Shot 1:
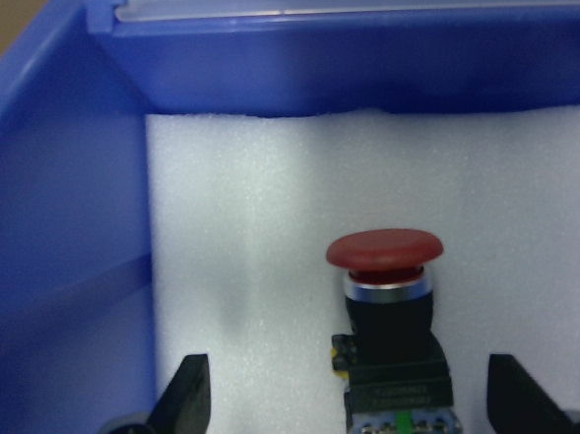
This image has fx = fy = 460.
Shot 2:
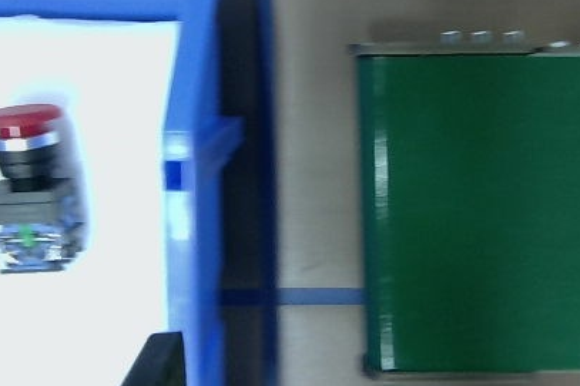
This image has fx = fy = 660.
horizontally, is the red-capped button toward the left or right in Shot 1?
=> right
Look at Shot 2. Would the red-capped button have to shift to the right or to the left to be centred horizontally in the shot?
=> right
